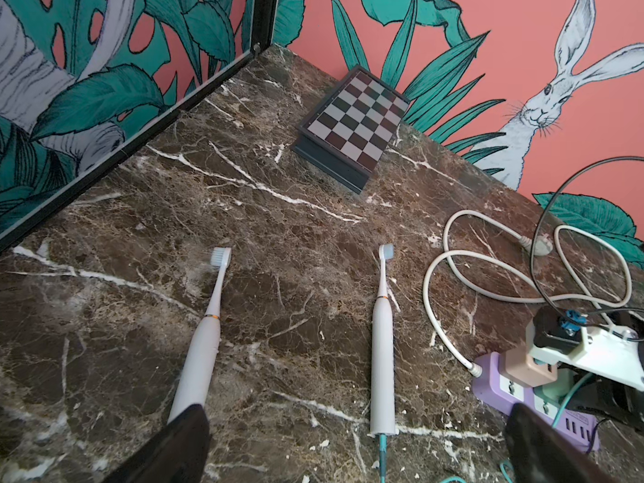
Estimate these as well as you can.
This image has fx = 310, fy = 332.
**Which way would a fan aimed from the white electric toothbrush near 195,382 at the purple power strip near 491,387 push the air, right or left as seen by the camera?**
right

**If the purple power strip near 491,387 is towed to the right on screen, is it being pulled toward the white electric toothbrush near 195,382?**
no

